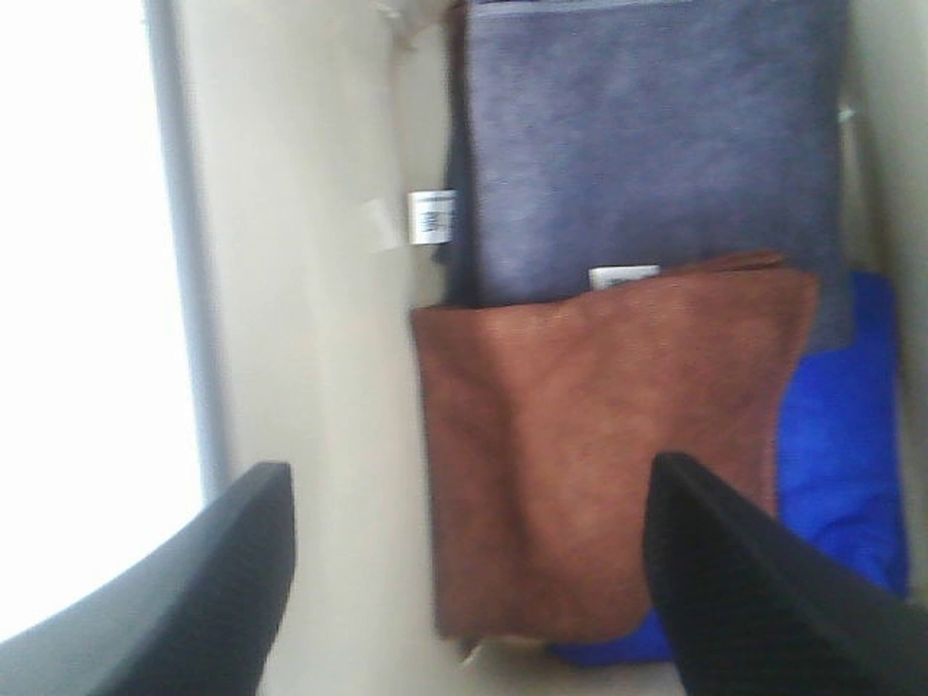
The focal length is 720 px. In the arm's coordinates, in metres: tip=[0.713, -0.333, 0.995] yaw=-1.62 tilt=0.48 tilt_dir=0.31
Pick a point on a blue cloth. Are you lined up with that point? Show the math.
Blue cloth: pixel (848, 451)
Going straight down, the gripper lands at: (535, 428)
Error right in the image: about 0.141 m
Error up in the image: about -0.010 m
Image right, in the arm's axes = (cos(yaw), sin(yaw)) = (cos(-1.62), sin(-1.62)) = (-0.049, -0.999)
Image up, in the arm's axes = (-sin(yaw), cos(yaw)) = (0.999, -0.049)
Move = error right * image right + error up * image up = 0.141 * (-0.049, -0.999) + (-0.010) * (0.999, -0.049) = (-0.017, -0.140) m
Goal = tip + move = (0.713, -0.333) + (-0.017, -0.140) = (0.696, -0.473) m
Distance to move = sqrt((-0.017)^2 + (-0.140)^2) = 0.141 m
Lined up (within 0.02 m)? 0.141 >= 0.02, so no
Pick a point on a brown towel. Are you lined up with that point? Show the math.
Brown towel: pixel (609, 437)
Going straight down, the gripper lands at: (535, 428)
Error right in the image: about 0.032 m
Error up in the image: about -0.003 m
Image right, in the arm's axes = (cos(yaw), sin(yaw)) = (cos(-1.62), sin(-1.62)) = (-0.049, -0.999)
Image up, in the arm's axes = (-sin(yaw), cos(yaw)) = (0.999, -0.049)
Move = error right * image right + error up * image up = 0.032 * (-0.049, -0.999) + (-0.003) * (0.999, -0.049) = (-0.005, -0.032) m
Goal = tip + move = (0.713, -0.333) + (-0.005, -0.032) = (0.708, -0.365) m
Distance to move = sqrt((-0.005)^2 + (-0.032)^2) = 0.032 m
Lined up (within 0.02 m)? 0.032 >= 0.02, so no
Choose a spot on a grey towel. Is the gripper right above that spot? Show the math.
Grey towel: pixel (653, 131)
Going straight down, the gripper lands at: (535, 428)
Error right in the image: about 0.054 m
Error up in the image: about 0.138 m
Image right, in the arm's axes = (cos(yaw), sin(yaw)) = (cos(-1.62), sin(-1.62)) = (-0.049, -0.999)
Image up, in the arm's axes = (-sin(yaw), cos(yaw)) = (0.999, -0.049)
Move = error right * image right + error up * image up = 0.054 * (-0.049, -0.999) + 0.138 * (0.999, -0.049) = (0.135, -0.061) m
Goal = tip + move = (0.713, -0.333) + (0.135, -0.061) = (0.848, -0.394) m
Distance to move = sqrt(0.135^2 + (-0.061)^2) = 0.148 m
Lined up (within 0.02 m)? 0.148 >= 0.02, so no
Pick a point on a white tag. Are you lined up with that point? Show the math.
White tag: pixel (431, 218)
Going straight down, the gripper lands at: (535, 428)
Error right in the image: about -0.055 m
Error up in the image: about 0.105 m
Image right, in the arm's axes = (cos(yaw), sin(yaw)) = (cos(-1.62), sin(-1.62)) = (-0.049, -0.999)
Image up, in the arm's axes = (-sin(yaw), cos(yaw)) = (0.999, -0.049)
Move = error right * image right + error up * image up = -0.055 * (-0.049, -0.999) + 0.105 * (0.999, -0.049) = (0.108, 0.050) m
Goal = tip + move = (0.713, -0.333) + (0.108, 0.050) = (0.821, -0.283) m
Distance to move = sqrt(0.108^2 + 0.050^2) = 0.119 m
Lined up (within 0.02 m)? 0.119 >= 0.02, so no
